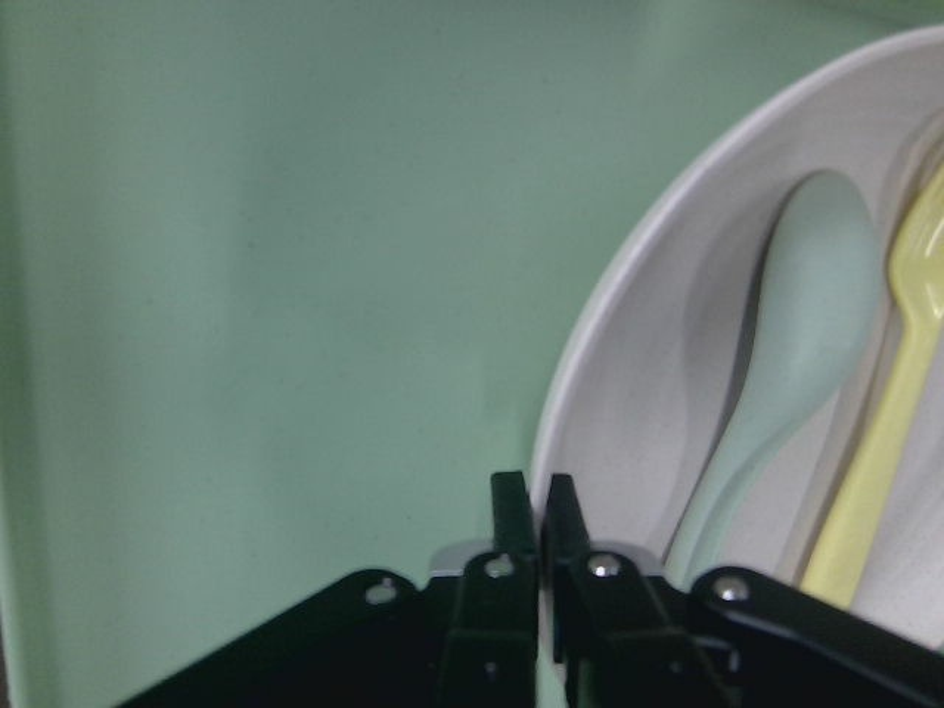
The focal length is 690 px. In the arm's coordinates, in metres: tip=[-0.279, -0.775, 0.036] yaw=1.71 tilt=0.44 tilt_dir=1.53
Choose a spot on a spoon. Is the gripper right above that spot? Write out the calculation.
Spoon: pixel (820, 280)
Where the gripper would land: (483, 468)
Error right in the image ≈ 0.076 m
Error up in the image ≈ 0.050 m
Image right, in the arm's axes = (cos(yaw), sin(yaw)) = (cos(1.71), sin(1.71)) = (-0.139, 0.990)
Image up, in the arm's axes = (-sin(yaw), cos(yaw)) = (-0.990, -0.139)
Move = error right × image right + error up × image up = 0.076 × (-0.139, 0.990) + 0.050 × (-0.990, -0.139) = (-0.060, 0.068) m
Target = tip + move = (-0.279, -0.775) + (-0.060, 0.068) = (-0.339, -0.707) m
Distance to move = √((-0.060)² + 0.068²) = 0.091 m
Lined up (within 0.02 m)? 0.091 ≥ 0.02, so no
